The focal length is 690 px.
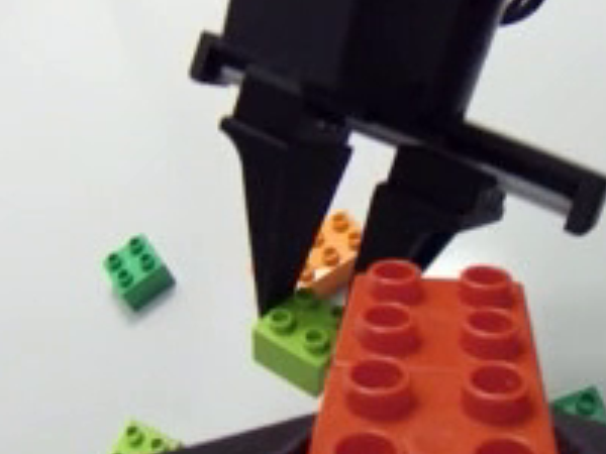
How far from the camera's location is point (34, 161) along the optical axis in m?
0.51

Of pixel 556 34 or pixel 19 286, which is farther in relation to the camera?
pixel 556 34

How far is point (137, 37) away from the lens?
58.1 cm

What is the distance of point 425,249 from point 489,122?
23.9cm

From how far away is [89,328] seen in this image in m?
0.40

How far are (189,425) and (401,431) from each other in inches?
10.78

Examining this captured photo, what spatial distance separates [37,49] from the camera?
0.61 metres

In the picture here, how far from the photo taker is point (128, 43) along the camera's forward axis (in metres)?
0.58

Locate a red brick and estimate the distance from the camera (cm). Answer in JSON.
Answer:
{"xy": [431, 443], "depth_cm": 8.6}

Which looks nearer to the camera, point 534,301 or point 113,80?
point 534,301

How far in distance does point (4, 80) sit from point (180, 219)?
0.30 metres

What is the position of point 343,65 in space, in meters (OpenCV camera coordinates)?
(0.009, -0.040, 0.167)

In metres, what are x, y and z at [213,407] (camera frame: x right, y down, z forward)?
(-0.048, 0.092, 0.346)

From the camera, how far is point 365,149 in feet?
1.42

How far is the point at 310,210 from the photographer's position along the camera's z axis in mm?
254

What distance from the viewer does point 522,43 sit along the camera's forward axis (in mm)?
466

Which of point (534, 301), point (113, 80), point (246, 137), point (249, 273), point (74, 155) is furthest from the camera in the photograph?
point (113, 80)

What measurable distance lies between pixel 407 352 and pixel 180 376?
0.28m
